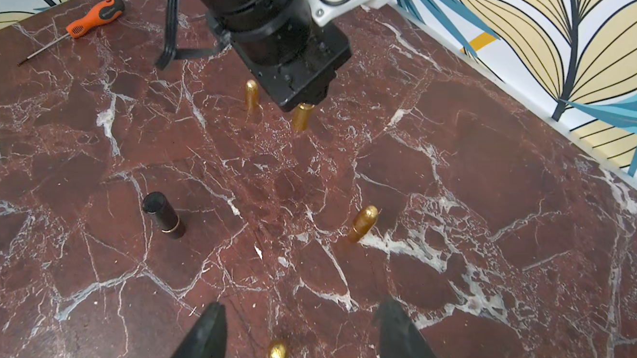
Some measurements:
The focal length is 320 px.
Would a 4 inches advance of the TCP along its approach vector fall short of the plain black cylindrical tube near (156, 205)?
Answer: yes
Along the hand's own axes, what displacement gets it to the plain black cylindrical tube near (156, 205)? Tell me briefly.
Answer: Move 0.13 metres left, 0.09 metres down and 0.16 metres forward.
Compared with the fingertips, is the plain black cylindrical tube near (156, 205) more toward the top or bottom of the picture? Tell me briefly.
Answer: The plain black cylindrical tube near (156, 205) is nearer the top of the picture than the fingertips.
